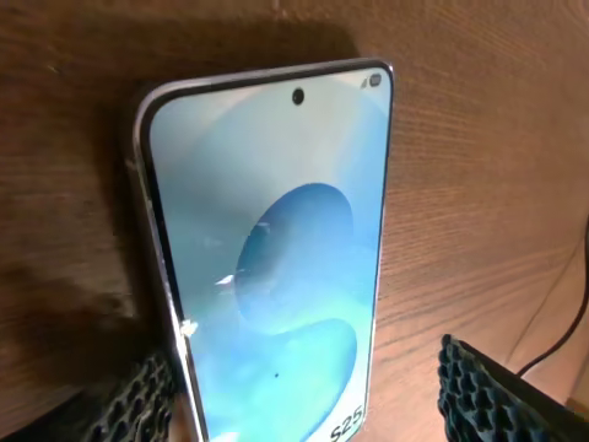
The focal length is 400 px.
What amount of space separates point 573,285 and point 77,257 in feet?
1.488

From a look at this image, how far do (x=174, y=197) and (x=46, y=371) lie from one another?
4.5cm

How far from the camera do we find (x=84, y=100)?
0.070 m

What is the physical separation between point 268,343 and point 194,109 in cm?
6.2

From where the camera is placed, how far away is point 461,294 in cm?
20.5

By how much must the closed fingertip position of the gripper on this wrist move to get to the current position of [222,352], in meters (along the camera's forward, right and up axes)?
(0.000, -0.020, 0.003)

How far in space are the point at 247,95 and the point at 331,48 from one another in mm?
36

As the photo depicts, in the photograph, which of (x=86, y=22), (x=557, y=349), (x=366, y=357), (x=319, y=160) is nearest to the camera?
(x=86, y=22)

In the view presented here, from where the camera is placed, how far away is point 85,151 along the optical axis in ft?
0.239

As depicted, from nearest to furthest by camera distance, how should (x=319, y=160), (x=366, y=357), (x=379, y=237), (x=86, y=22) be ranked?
(x=86, y=22)
(x=319, y=160)
(x=379, y=237)
(x=366, y=357)

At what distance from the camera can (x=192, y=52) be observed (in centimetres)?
7.9

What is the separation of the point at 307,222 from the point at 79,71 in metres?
0.056

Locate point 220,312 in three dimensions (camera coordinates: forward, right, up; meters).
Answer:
(0.090, -0.017, -0.021)

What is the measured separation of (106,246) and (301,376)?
0.069m

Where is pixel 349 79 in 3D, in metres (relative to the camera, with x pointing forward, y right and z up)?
(0.091, 0.013, 0.033)

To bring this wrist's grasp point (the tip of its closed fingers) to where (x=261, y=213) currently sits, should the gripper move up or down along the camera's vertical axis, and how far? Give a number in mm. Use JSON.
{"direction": "up", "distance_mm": 36}

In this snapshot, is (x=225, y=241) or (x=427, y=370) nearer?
(x=225, y=241)

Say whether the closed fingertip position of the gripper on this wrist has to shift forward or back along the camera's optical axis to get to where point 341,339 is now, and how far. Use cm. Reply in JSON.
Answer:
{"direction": "forward", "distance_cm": 3.2}

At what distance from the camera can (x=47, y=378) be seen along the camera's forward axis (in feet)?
0.270

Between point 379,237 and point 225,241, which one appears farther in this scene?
point 379,237

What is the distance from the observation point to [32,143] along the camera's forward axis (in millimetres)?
68

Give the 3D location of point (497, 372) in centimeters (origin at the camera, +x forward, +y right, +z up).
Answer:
(7.3, 3.8, -2.8)

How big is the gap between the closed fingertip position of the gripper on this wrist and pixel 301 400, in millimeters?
36

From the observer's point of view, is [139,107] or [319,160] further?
[319,160]

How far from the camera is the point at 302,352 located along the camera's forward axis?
116mm

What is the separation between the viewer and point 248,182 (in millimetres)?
84

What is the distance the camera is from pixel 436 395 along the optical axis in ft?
0.761
